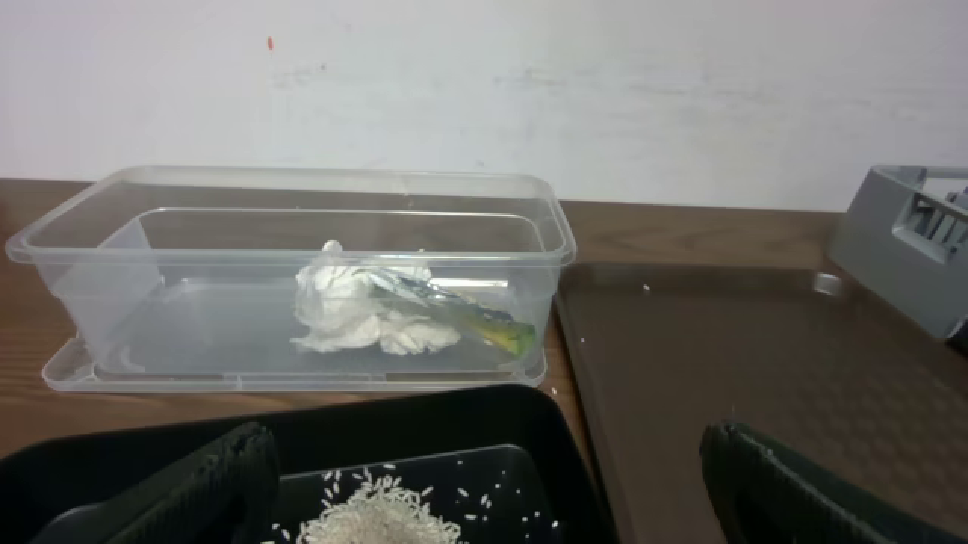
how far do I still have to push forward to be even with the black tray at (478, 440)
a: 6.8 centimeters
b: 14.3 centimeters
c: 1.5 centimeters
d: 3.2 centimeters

b

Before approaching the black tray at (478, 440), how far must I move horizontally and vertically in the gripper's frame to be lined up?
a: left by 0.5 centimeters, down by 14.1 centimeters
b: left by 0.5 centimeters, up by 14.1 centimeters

a

